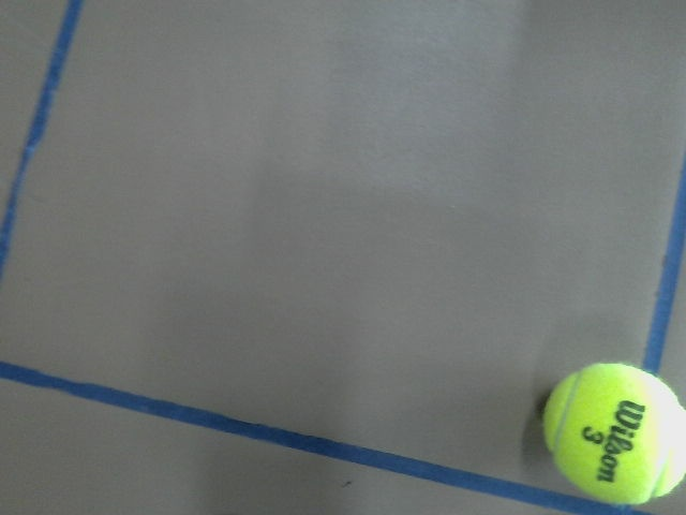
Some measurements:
i need the depth for point x=48, y=254
Give it in centimeters. Return JSON.
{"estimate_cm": 30.9}
Estimate how far from the lens point x=333, y=59 is. Give it in centimeters. Return JSON.
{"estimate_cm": 31.0}
does point x=176, y=185 sit further than 45 centimetres away from the lens
Return JSON.
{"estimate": false}
camera to point x=43, y=92 distance pls
Give it in centimeters. Return JSON.
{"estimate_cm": 31.5}
So how far away from us is point x=324, y=347 in this picture, in centimeters? Return JSON.
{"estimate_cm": 30.1}
Judge whether point x=269, y=140 lies more than 14 centimetres away from the camera. Return JSON.
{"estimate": true}
What's the as-the-crow-flies distance from point x=324, y=347 to point x=269, y=140, in centimeters? Return JSON.
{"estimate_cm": 13.2}
So how far away from us is point x=123, y=19 in this picture, in centimeters? Return JSON.
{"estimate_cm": 31.6}
